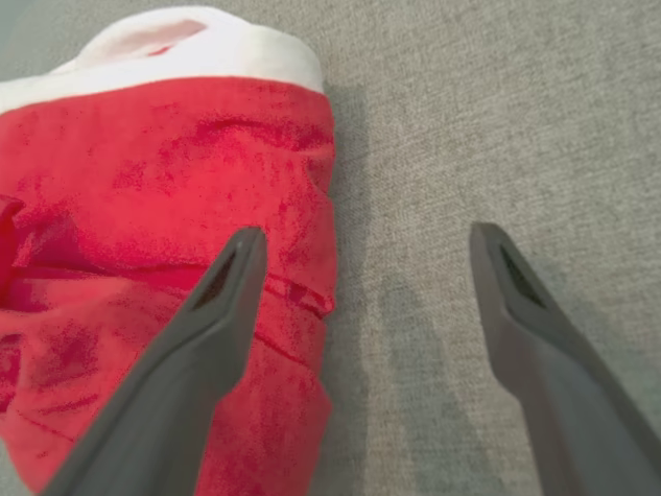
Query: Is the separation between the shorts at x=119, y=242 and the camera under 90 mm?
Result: no
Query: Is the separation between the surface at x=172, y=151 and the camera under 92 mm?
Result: no
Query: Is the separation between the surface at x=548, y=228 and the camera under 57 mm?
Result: no
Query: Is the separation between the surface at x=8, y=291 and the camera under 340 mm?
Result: yes
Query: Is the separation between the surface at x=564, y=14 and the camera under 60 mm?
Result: no
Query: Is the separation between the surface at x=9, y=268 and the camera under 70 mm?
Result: no
